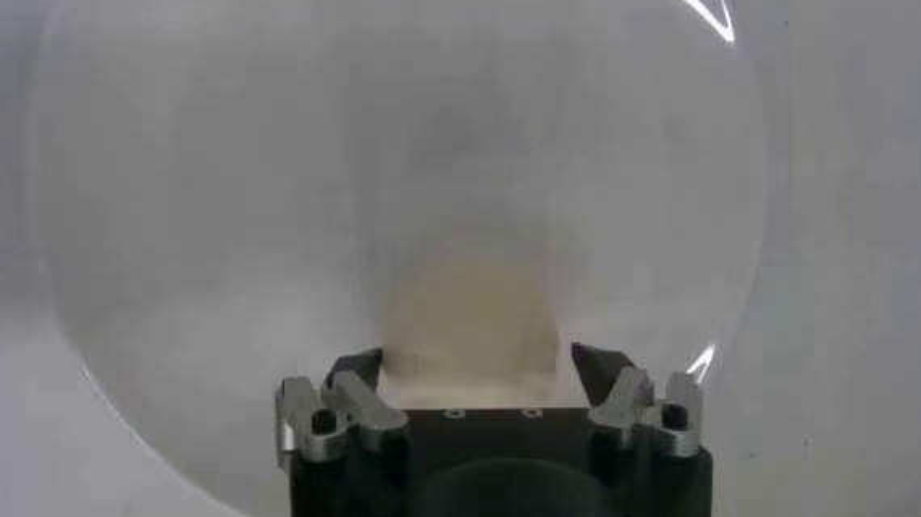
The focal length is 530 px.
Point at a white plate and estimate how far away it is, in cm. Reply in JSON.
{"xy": [314, 94], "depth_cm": 21.6}
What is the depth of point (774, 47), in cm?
29.1
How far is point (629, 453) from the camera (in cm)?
14.9
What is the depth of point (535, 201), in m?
0.249
